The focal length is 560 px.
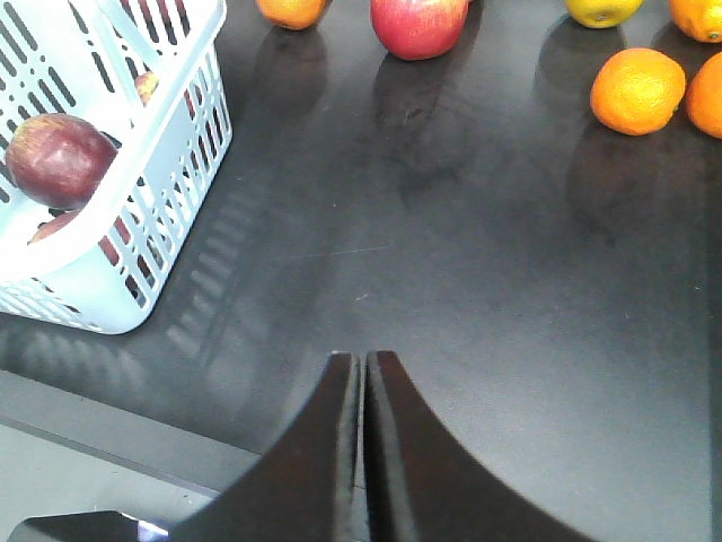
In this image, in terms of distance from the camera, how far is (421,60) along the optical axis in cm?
57.6

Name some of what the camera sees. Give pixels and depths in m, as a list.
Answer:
- basket [170, 216]: 0.422 m

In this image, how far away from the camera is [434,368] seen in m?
0.399

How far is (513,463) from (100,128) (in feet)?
1.497

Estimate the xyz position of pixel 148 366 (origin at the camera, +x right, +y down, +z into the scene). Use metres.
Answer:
(-0.157, 0.083, 0.405)

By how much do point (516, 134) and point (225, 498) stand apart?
49.3 cm

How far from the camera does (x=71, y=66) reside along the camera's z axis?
50.0cm

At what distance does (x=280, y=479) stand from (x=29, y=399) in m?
0.337

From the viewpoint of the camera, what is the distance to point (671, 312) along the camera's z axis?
0.417 metres

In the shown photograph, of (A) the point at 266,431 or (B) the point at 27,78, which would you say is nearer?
(A) the point at 266,431

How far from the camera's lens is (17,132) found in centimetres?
43.5

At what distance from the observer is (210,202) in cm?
48.1

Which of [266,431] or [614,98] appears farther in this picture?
[614,98]

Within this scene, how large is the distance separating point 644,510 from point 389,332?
7.56 inches

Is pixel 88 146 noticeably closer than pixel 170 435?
No

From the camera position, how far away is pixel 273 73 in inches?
22.41

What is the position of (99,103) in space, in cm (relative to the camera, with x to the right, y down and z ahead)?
(-25.3, -13.9, 53.4)

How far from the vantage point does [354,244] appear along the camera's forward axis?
0.456m
